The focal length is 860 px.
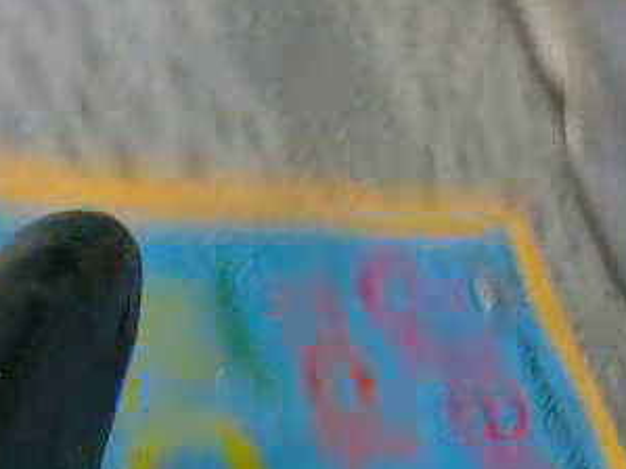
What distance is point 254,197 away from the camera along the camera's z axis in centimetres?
24.7

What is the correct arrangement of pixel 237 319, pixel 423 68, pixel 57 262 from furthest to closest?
pixel 423 68, pixel 237 319, pixel 57 262

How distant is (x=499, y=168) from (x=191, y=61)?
11.8 centimetres

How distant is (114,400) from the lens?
99 millimetres

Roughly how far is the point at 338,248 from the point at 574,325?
0.294 ft

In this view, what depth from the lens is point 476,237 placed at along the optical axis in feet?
0.921

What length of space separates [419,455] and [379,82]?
0.141 meters

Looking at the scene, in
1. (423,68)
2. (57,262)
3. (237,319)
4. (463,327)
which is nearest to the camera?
(57,262)

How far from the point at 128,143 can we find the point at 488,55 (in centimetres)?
17.5

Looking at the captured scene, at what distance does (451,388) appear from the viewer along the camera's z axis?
0.239 m

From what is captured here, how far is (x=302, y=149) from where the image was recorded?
0.268 meters

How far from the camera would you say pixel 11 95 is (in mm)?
230

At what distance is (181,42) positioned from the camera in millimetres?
271

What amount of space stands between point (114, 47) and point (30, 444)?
204mm

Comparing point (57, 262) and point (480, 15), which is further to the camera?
point (480, 15)

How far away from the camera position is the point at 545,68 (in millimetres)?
363

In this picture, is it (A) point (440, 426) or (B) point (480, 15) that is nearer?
(A) point (440, 426)

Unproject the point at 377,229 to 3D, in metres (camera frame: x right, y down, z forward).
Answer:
(0.020, -0.002, 0.262)

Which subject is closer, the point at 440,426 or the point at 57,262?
the point at 57,262

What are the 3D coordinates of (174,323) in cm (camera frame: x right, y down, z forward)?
(-3.4, 2.2, 21.2)

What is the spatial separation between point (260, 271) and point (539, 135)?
0.506 feet

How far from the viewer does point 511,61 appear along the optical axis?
35.6cm

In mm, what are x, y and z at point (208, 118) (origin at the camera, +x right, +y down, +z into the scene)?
(-32, -35, 258)
